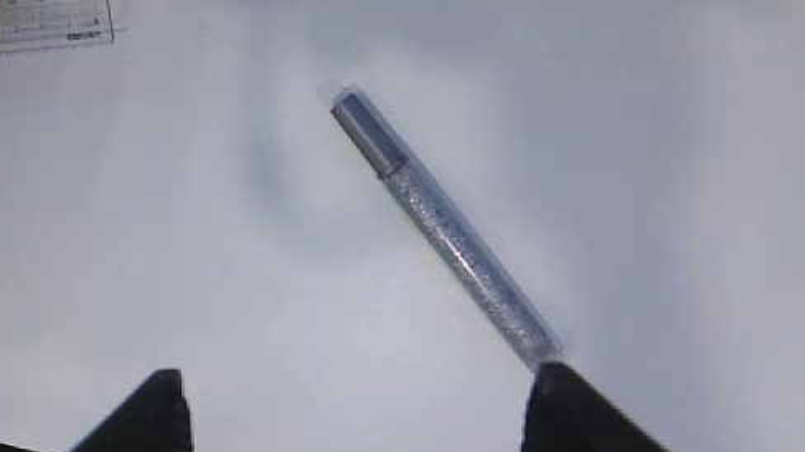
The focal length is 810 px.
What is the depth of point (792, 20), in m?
0.290
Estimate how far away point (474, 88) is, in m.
0.302
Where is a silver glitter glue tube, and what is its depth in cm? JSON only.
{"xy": [413, 185], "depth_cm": 30.0}
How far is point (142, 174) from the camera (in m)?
0.318
